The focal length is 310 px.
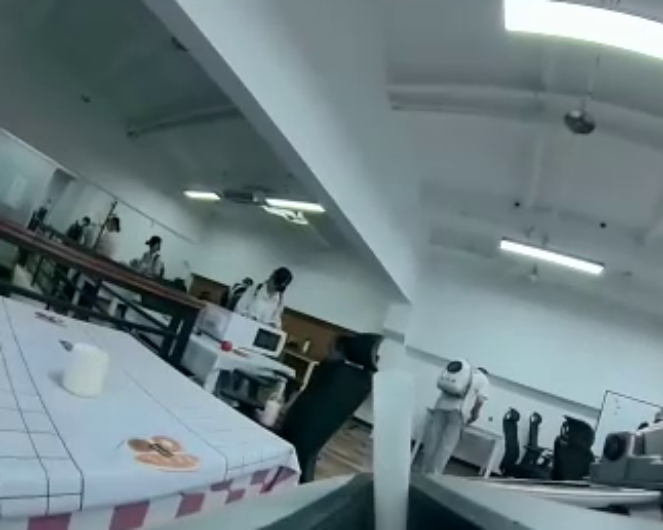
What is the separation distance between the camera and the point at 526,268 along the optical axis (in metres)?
3.897

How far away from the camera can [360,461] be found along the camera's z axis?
2850 mm

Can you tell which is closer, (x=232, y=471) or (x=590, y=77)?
(x=232, y=471)

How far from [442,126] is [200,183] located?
5098mm

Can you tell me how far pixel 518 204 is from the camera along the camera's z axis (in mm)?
3317

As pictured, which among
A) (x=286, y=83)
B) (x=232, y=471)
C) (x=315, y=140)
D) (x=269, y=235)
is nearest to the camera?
(x=232, y=471)

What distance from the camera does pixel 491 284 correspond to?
164.38 inches

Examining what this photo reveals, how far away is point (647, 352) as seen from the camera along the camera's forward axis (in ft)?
9.065

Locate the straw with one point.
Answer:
(393, 487)

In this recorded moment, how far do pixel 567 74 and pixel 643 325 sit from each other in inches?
138.26

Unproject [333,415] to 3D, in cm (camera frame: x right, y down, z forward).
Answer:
(-0.5, 64.4, 123.6)

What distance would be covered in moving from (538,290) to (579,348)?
3.292ft

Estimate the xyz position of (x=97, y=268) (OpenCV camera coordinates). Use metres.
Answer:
(-1.026, -0.023, 1.256)

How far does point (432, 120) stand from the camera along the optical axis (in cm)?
291.9

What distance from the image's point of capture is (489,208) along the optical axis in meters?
3.632

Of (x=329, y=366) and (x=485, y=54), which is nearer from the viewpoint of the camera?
(x=329, y=366)

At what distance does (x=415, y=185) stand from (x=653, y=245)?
2.956m

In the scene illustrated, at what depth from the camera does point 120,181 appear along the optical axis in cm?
548.3
